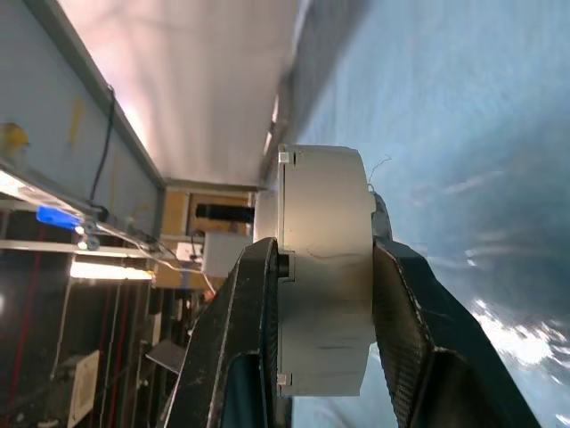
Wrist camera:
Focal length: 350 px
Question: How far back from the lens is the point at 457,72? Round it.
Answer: 19 cm

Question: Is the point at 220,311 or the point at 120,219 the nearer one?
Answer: The point at 220,311

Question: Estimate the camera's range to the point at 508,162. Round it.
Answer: 15 cm

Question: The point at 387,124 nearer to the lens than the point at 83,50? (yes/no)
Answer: Yes

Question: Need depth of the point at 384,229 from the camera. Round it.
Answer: 10 cm

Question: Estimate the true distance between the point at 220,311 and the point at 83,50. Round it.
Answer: 78 cm

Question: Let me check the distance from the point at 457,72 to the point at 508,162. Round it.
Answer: 7 cm

